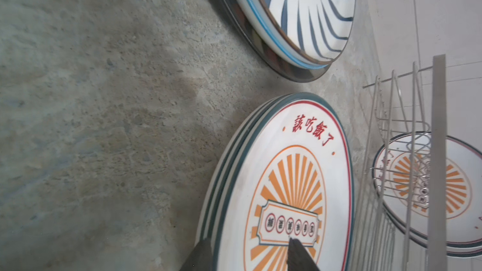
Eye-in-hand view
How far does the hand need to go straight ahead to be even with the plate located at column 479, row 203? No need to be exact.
18 centimetres
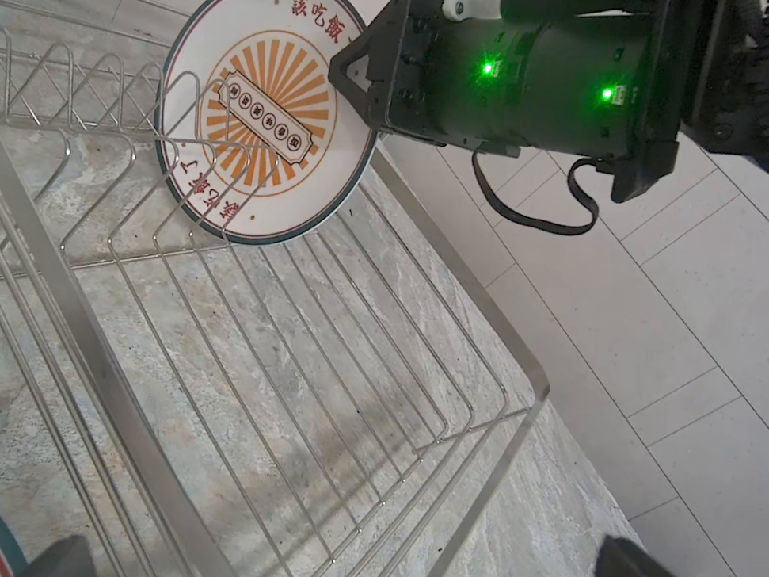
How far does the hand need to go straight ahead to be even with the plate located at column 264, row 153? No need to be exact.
32 centimetres
